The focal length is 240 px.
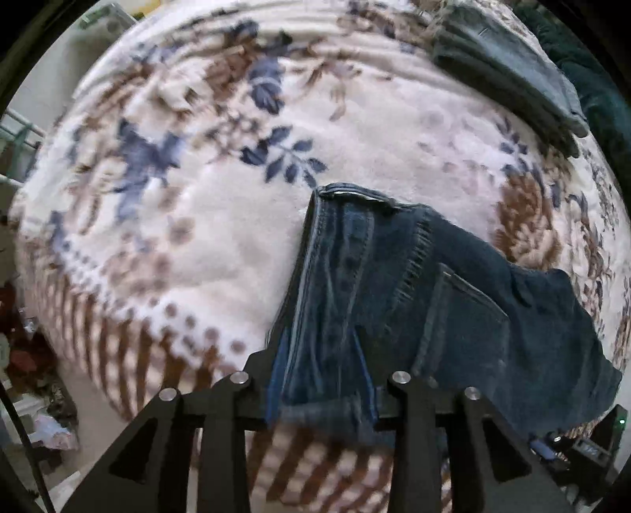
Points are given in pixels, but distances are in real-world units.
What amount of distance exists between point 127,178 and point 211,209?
15.2 cm

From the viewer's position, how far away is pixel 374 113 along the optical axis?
24.5cm

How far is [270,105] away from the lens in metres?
0.24

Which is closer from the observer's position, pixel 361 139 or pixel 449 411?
pixel 449 411

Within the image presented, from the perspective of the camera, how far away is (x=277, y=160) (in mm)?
232

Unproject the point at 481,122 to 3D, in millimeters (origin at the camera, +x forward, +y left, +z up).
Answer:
(240, -232, 209)

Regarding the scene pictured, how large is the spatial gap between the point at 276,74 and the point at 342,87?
0.09m

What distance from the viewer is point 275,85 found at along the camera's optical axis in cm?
24.3

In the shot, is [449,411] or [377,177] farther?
[377,177]

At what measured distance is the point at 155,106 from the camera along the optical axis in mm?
241

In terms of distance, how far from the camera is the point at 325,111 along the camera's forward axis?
0.24m

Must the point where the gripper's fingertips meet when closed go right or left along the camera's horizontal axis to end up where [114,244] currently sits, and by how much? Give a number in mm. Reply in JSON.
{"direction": "left", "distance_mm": 247}

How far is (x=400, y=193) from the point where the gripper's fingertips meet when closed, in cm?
17.1

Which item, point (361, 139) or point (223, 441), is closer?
point (223, 441)

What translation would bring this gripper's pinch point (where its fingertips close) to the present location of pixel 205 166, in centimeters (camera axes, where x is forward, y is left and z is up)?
(10.1, 12.6, 14.8)

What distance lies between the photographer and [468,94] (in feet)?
0.79

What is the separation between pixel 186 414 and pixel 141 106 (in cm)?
42.8

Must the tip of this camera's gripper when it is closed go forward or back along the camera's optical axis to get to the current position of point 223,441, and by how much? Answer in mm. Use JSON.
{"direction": "back", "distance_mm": 80}

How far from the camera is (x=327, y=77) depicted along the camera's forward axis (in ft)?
0.82

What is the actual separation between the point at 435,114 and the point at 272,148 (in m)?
0.21

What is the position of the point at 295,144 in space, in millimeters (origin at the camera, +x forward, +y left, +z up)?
(234, 25, 133)

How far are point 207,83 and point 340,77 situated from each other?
188 millimetres

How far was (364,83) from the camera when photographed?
0.25 metres

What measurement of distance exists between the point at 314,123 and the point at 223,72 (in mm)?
179

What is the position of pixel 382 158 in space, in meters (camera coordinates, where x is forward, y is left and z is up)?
(0.234, -0.068, 0.117)
